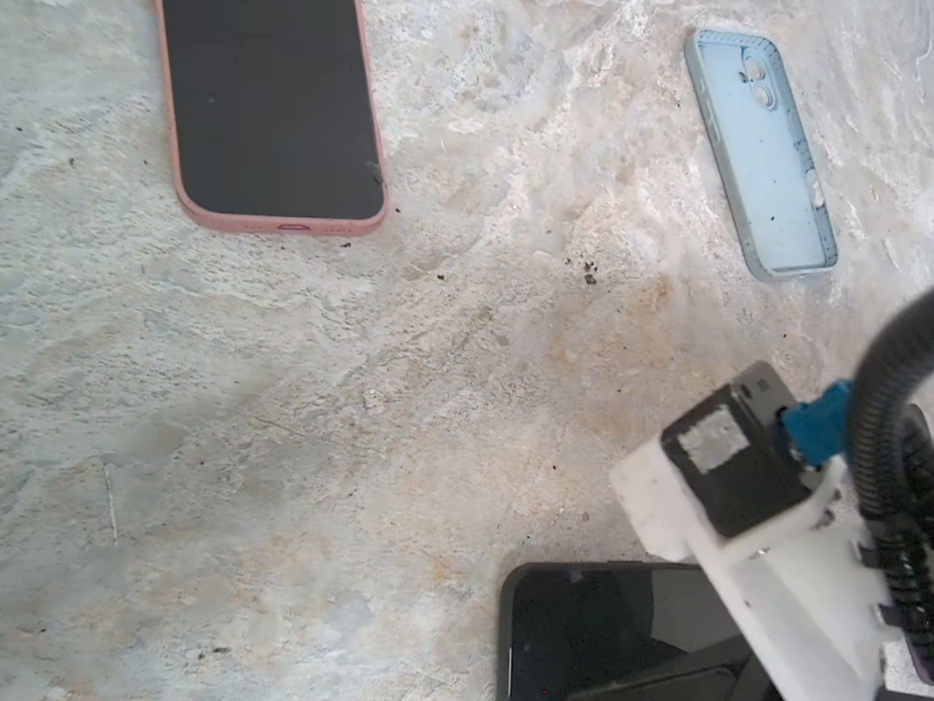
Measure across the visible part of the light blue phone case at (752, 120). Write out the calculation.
Actual span ~ 15.3 cm
Edge pixels: (726, 32), (798, 274)
Apparent span = sqrt((798 - 726)**2 + (274 - 32)**2) = 252 px
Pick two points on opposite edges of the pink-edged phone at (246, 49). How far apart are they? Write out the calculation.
Actual span ~ 7.4 cm
Edge pixels: (164, 60), (362, 36)
Apparent span = sqrt((362 - 164)**2 + (60 - 36)**2) = 199 px
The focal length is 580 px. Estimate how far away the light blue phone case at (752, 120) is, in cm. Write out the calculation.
Depth = focal length * actual span / apparent span = 580 * 15.3 / 252 = 35.2 cm
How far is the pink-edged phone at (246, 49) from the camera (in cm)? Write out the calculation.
Depth = focal length * actual span / apparent span = 580 * 7.4 / 199 = 21.6 cm
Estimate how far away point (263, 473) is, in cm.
20.1
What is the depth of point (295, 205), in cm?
21.5
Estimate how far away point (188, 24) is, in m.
0.210
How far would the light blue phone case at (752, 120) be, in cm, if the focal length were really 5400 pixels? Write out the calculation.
Depth = focal length * actual span / apparent span = 5400 * 15.3 / 252 = 327.9 cm
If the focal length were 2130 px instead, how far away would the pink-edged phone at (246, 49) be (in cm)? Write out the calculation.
Depth = focal length * actual span / apparent span = 2130 * 7.4 / 199 = 79.2 cm
